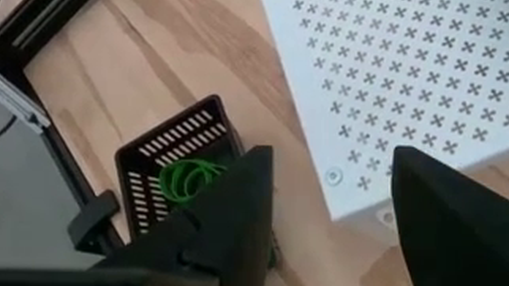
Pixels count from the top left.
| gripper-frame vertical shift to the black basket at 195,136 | 16.3 centimetres down. |
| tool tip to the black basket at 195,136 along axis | 33.2 centimetres. |
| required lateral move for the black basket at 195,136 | Left. |
